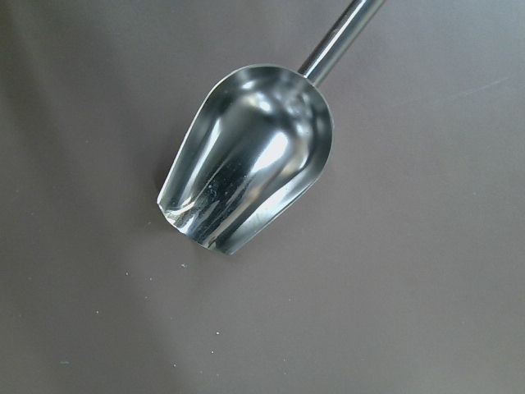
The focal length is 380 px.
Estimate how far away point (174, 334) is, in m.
0.305
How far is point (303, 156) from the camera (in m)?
0.279
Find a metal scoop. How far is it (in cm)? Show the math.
Position in the image: (254, 149)
Edge pixels: (216, 84), (331, 142)
Size in the image = sqrt((331 - 216)**2 + (142 - 84)**2) = 129 px
Real size ~ 8.9 cm
Distance = focal length * real size / size in the image = 380 * 8.9 / 129 = 26.2 cm
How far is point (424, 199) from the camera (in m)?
0.328
